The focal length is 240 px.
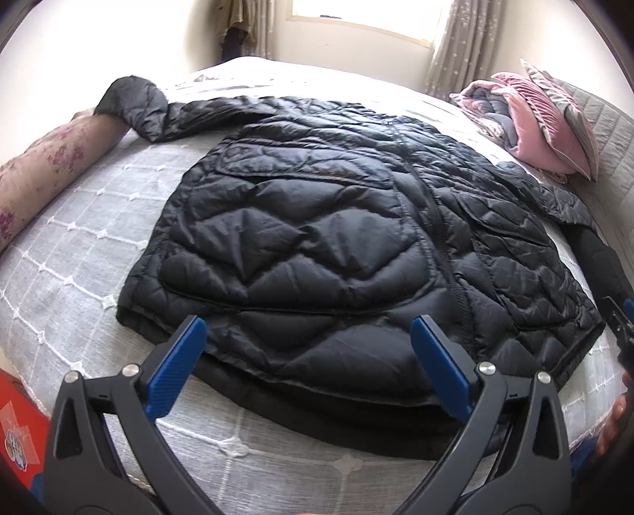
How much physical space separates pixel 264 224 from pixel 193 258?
5.6cm

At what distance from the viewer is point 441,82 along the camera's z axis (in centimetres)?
169.2

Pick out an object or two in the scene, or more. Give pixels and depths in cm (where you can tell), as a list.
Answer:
- black puffer jacket (337, 238): 16.4 cm
- bed (79, 246)
- red box (18, 436)

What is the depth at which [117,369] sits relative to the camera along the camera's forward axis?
116 mm

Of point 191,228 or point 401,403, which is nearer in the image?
point 401,403

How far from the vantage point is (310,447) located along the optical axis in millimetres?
111

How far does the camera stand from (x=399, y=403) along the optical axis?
0.360 feet

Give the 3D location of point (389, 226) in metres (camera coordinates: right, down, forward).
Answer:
(0.062, -0.019, 0.174)

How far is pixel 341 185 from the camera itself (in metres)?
0.20

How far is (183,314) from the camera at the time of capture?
0.14m

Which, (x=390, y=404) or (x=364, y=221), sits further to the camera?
(x=364, y=221)

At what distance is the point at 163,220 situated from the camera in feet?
0.60

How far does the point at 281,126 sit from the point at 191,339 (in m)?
0.27

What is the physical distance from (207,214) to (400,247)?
14.8 centimetres

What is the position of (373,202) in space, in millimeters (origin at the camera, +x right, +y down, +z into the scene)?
(53, -40, 189)

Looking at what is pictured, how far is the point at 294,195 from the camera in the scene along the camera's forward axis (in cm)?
18.4

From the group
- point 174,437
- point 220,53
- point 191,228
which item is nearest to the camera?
point 174,437

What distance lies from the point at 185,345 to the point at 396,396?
0.11 meters
